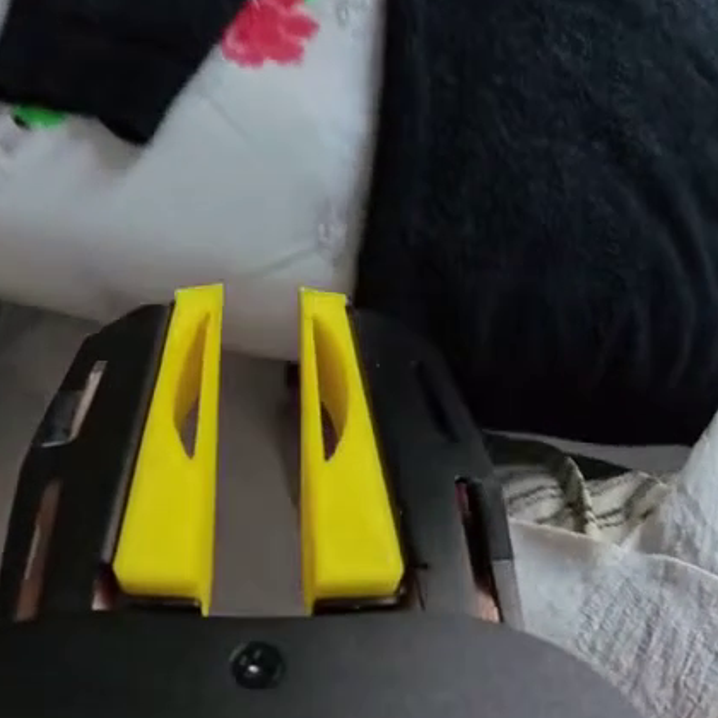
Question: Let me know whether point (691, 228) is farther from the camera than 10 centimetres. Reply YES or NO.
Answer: YES

